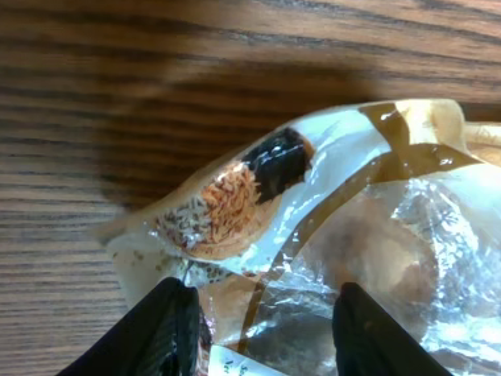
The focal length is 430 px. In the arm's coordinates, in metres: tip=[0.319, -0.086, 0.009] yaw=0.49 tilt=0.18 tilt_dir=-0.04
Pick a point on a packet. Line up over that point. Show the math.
Packet: at (500, 226)
Spot straight below the gripper: (258, 297)
Offset right in the picture ~ 0.060 m
Offset up in the picture ~ 0.010 m
Picture right, in the arm's axes = (cos(yaw), sin(yaw)) = (cos(0.49), sin(0.49)) = (0.882, 0.471)
Picture up, in the arm's axes = (-sin(yaw), cos(yaw)) = (-0.471, 0.882)
Move = offset right * picture right + offset up * picture up = 0.060 * (0.882, 0.471) + 0.010 * (-0.471, 0.882) = (0.048, 0.037) m
Goal = tip + move = (0.319, -0.086) + (0.048, 0.037) = (0.367, -0.049) m
Length of the move = sqrt(0.048**2 + 0.037**2) = 0.061 m
Already lined up (within 0.02 m)? 0.061 >= 0.02, so no
